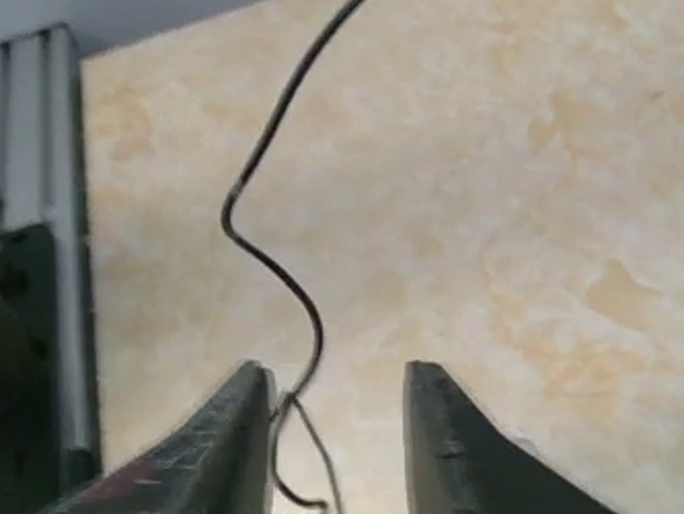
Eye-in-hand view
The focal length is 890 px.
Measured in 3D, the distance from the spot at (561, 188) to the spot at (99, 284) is 10 in.
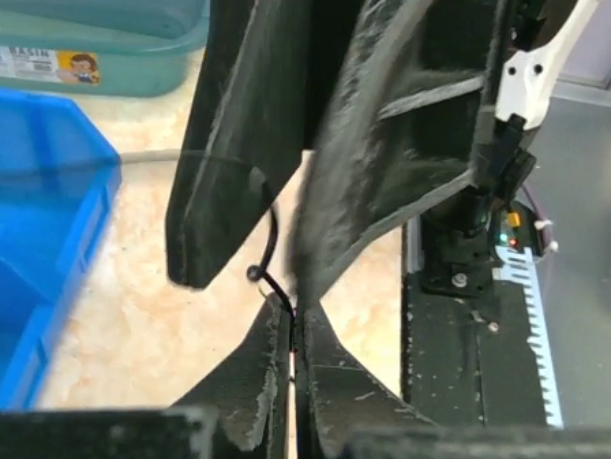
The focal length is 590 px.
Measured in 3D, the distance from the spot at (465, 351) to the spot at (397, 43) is 18 in.
